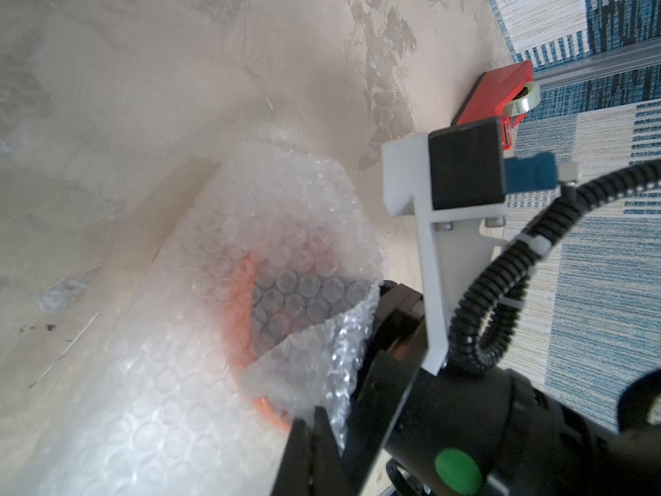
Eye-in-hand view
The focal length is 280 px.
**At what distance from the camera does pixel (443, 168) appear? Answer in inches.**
4.4 in

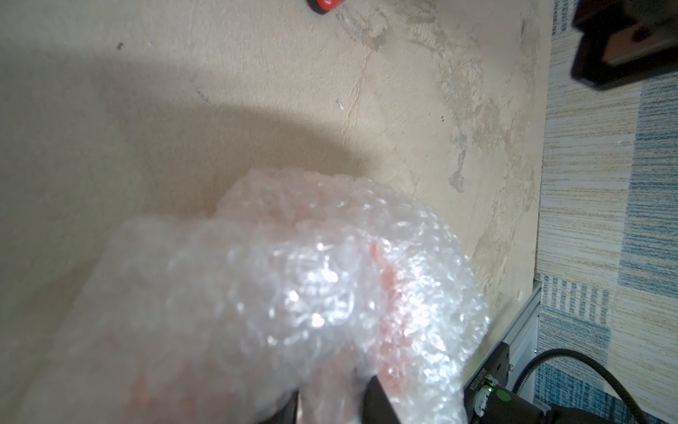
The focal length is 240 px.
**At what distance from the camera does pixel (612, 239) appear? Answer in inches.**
17.3 in

